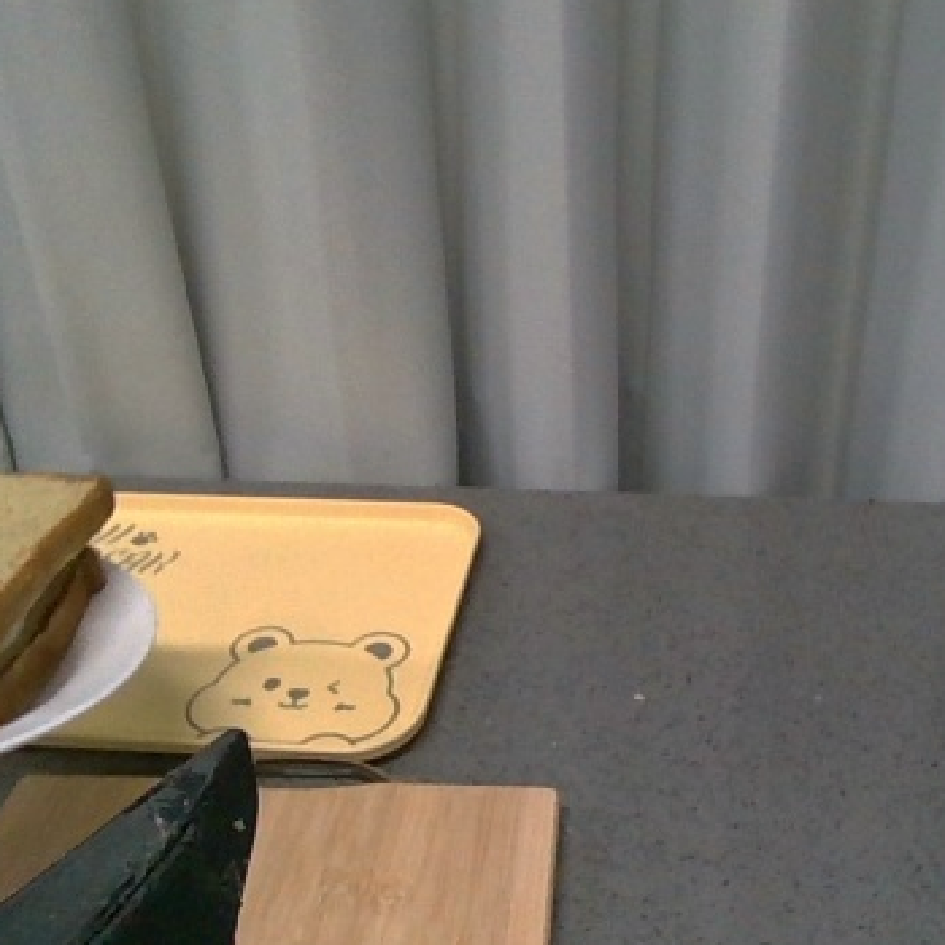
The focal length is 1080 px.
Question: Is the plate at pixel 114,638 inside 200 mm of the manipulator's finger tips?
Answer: No

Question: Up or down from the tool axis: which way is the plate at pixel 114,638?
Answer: Down

